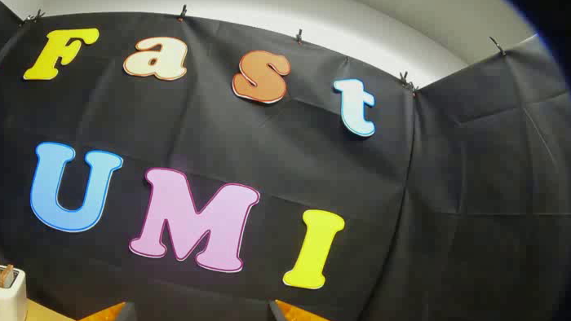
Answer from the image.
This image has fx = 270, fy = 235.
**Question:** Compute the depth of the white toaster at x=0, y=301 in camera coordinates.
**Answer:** 240 mm

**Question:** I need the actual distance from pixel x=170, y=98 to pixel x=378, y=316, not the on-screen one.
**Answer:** 1201 mm

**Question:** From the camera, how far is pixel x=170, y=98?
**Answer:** 799 mm

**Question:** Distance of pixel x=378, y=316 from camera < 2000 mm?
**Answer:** yes

